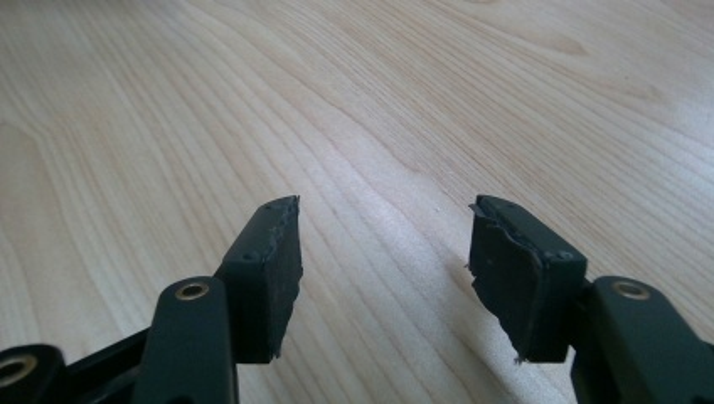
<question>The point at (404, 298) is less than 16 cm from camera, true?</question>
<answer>Yes.</answer>
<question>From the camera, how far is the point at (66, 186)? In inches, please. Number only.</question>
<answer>6.0</answer>
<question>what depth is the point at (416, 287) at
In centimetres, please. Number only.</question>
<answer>12.0</answer>
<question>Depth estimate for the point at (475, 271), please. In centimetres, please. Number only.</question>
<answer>9.7</answer>
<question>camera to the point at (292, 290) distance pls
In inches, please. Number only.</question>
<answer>3.5</answer>
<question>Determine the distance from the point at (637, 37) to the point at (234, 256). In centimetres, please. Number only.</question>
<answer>19.0</answer>
